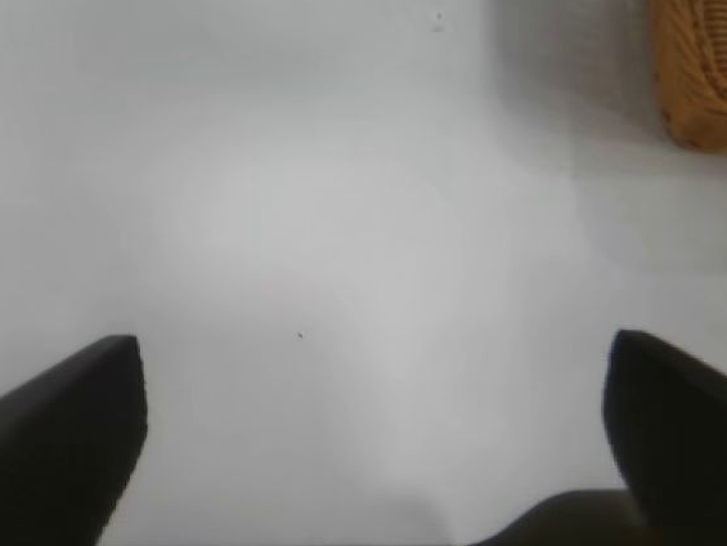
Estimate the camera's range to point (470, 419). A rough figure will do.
Estimated at 33 centimetres.

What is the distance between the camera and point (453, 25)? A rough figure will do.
I'd say 39 centimetres.

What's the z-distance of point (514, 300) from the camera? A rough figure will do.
Point (514, 300) sits about 35 centimetres away.

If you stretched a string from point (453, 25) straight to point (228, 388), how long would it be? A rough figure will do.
I get 25 centimetres.

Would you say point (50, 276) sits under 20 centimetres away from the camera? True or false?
False.

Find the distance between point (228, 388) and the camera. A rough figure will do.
Approximately 33 centimetres.

